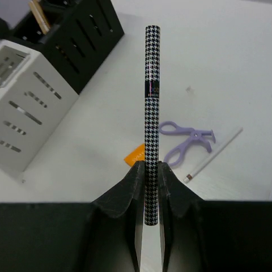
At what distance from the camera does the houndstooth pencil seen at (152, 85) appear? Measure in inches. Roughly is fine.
6 in
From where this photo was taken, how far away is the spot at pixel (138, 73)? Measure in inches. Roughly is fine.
18 in
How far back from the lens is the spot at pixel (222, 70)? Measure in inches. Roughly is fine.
16 in
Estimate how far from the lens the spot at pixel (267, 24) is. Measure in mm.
417 mm
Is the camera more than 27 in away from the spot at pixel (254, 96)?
No
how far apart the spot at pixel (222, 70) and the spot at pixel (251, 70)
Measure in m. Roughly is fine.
0.05 m
